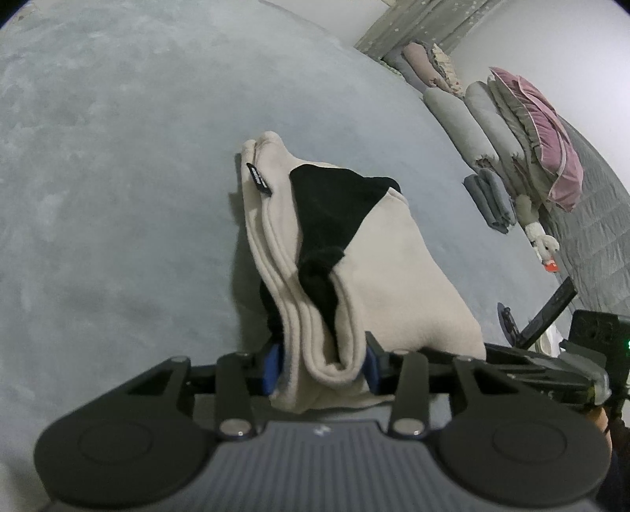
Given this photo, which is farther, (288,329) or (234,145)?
(234,145)

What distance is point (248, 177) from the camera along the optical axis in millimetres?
218

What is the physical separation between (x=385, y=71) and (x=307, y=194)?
1.349 m

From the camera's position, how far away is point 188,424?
0.200 ft

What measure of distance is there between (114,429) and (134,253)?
128 millimetres

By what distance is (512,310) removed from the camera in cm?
50.3

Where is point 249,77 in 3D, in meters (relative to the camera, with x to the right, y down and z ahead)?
(-0.108, -0.285, 0.352)

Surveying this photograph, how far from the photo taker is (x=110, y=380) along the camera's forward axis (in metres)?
0.112

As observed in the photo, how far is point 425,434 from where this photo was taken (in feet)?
0.200

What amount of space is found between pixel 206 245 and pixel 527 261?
99.3cm

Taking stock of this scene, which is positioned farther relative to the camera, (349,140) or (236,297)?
(349,140)

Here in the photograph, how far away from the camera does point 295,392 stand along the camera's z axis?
0.127 meters

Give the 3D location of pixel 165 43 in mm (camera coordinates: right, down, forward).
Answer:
(-231, -335, 282)

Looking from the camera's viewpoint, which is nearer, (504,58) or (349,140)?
(349,140)

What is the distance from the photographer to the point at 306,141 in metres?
0.335

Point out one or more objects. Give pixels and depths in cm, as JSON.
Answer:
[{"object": "grey bedspread", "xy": [117, 196], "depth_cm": 15.9}, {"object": "small black label", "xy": [259, 179], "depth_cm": 18.8}, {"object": "plush toy", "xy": [540, 232], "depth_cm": 101.6}]

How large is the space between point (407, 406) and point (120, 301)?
0.151m

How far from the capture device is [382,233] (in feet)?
0.695
